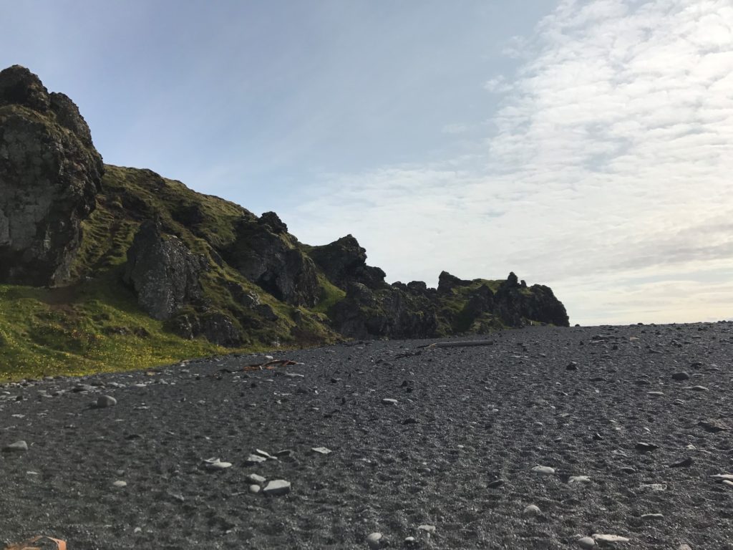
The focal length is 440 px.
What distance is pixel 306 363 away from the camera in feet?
92.9

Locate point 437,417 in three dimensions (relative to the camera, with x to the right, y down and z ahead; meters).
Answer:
(2.24, 4.47, 13.94)

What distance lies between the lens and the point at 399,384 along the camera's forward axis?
64.5ft

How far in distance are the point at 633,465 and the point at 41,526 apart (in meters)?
11.2

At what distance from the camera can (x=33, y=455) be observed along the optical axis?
1109 cm

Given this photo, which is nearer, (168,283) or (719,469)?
(719,469)

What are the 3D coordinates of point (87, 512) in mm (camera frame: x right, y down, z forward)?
(-4939, 4203, 7852)

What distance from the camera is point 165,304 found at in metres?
54.7

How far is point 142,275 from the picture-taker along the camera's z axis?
180ft

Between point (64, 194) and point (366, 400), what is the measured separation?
52.4m

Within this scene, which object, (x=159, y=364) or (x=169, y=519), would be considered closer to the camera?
(x=169, y=519)

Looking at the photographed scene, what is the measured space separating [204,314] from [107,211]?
35.1 meters

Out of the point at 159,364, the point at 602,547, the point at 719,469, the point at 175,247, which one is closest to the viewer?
the point at 602,547

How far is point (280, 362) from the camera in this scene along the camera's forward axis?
2834 cm

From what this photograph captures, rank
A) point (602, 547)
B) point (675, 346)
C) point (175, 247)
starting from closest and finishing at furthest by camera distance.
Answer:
point (602, 547) < point (675, 346) < point (175, 247)

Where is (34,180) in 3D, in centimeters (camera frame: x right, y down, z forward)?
(-3750, -1072, 5009)

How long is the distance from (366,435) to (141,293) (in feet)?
164

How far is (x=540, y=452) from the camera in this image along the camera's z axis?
10.4 m

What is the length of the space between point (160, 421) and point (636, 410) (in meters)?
15.0

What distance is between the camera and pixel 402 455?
10.6 m

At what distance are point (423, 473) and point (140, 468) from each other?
21.1 feet

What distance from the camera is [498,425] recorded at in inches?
503

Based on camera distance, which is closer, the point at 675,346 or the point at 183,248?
the point at 675,346
